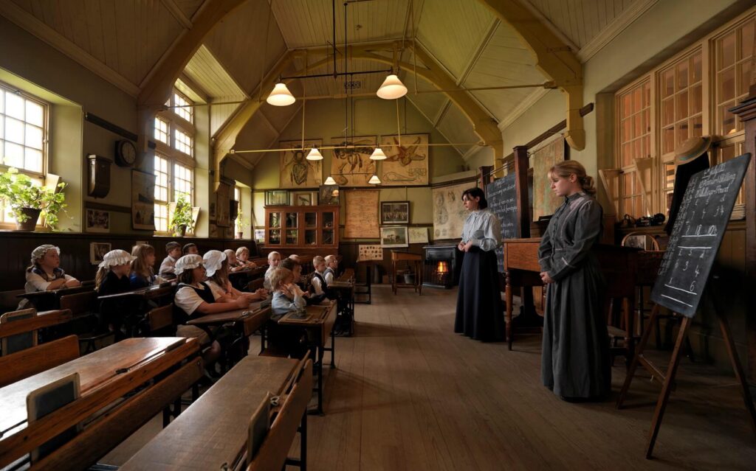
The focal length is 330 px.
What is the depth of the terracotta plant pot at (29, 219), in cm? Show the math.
Edges: (29, 207), (29, 231)
Actual span ≈ 27.7 cm
Span in pixels = 231 − 207 = 24 px
Depth = focal length × actual span / span in pixels = 330 × 27.7 / 24 = 380.9 cm
